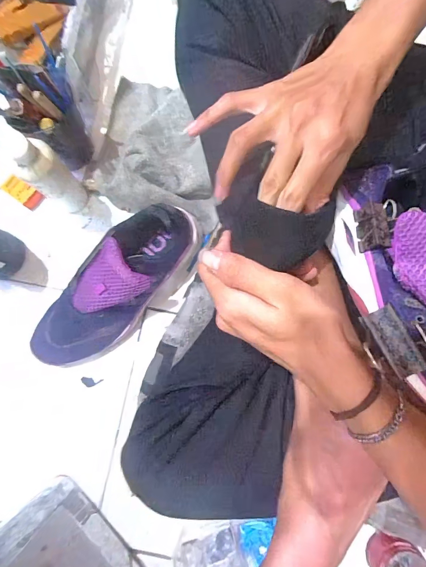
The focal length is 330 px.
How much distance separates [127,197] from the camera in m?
0.449

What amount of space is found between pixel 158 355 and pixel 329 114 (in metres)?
0.327

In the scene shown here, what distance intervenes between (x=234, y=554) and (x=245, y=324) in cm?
32.2

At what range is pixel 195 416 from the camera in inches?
12.05

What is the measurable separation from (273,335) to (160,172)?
0.317 metres

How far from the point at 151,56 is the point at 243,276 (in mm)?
510

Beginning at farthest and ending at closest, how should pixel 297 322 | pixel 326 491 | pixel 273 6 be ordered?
pixel 273 6 > pixel 326 491 > pixel 297 322

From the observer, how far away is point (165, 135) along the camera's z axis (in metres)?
0.490

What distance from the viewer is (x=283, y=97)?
24.3cm

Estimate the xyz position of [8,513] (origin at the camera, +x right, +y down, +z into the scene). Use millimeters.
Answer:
(-271, 305, 442)

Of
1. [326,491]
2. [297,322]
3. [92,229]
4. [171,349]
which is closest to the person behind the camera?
[297,322]

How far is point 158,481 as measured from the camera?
0.986 ft

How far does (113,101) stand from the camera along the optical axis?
1.663 feet

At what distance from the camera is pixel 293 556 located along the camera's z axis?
0.750ft

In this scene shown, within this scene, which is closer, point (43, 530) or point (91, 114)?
point (43, 530)

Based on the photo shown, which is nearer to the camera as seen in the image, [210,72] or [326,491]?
[326,491]

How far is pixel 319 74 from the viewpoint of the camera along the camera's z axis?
249mm

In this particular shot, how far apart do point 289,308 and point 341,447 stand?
13.0cm

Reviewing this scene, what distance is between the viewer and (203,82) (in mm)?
352

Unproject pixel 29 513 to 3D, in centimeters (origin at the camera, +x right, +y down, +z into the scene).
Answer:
(-18.6, 23.4, 33.8)

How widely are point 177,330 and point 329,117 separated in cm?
29.5

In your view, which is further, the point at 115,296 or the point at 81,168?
the point at 81,168

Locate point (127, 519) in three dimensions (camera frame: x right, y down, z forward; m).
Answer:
(-0.110, 0.304, 0.428)
